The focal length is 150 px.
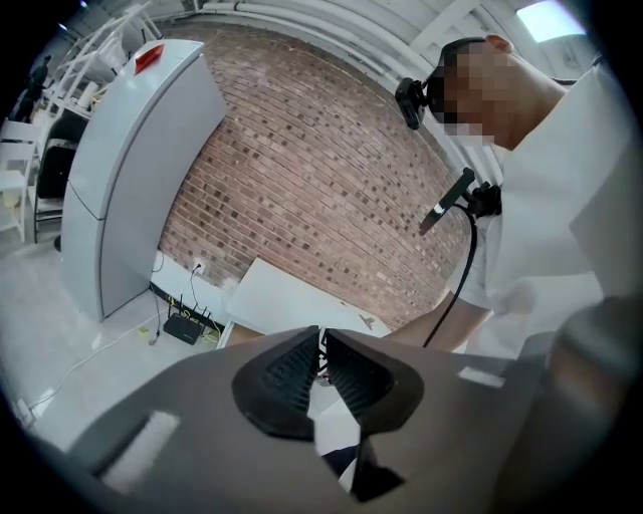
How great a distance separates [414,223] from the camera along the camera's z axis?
1.23 m

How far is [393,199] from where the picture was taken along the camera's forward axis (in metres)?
1.13

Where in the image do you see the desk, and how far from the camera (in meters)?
(285,298), 0.766 meters

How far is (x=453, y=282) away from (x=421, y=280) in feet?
1.81

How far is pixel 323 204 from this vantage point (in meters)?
1.03

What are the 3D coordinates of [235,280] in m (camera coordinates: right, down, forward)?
(-0.641, 0.199, 1.030)

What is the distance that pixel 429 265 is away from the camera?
139.9cm

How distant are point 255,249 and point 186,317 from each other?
79.4cm

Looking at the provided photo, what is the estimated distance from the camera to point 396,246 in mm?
1244

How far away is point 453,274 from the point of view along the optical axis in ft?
4.97

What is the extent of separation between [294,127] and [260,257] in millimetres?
945

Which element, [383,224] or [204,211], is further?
[383,224]

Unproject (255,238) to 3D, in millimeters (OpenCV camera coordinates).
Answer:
(-454, -108, 991)

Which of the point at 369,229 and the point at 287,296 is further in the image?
the point at 369,229

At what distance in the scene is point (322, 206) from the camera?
103.0cm

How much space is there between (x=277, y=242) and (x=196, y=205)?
64.5 centimetres

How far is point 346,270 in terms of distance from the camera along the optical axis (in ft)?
3.92

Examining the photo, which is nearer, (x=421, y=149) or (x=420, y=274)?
(x=421, y=149)
